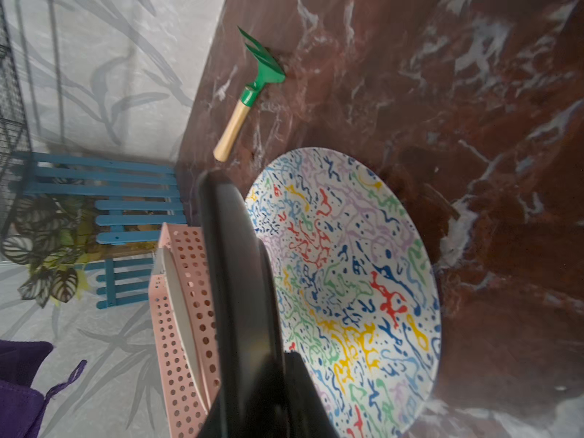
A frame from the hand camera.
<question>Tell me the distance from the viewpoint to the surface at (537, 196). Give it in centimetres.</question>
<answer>About 13.6 centimeters</answer>
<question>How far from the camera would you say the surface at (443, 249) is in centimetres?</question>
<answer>About 16.6 centimeters</answer>
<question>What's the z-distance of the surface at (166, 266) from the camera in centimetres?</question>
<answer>About 30.9 centimeters</answer>
